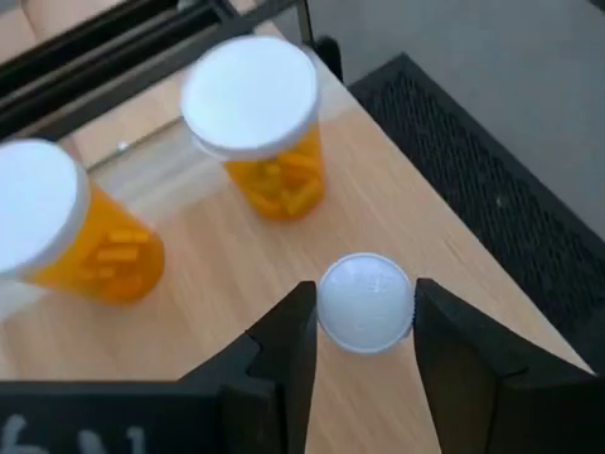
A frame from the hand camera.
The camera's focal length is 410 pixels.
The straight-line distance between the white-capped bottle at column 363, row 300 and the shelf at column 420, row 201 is 83 mm.
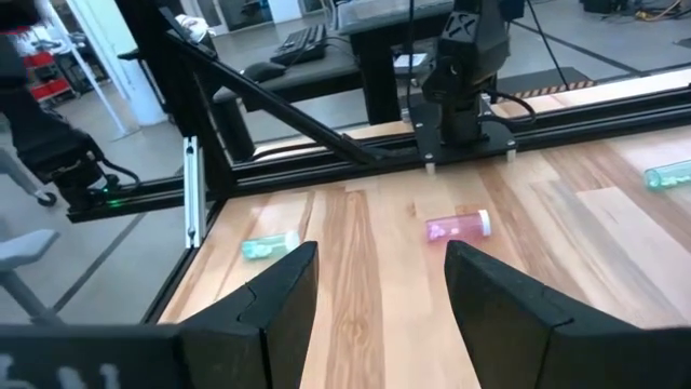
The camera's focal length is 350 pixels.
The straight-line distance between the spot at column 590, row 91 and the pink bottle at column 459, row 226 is 425 mm.
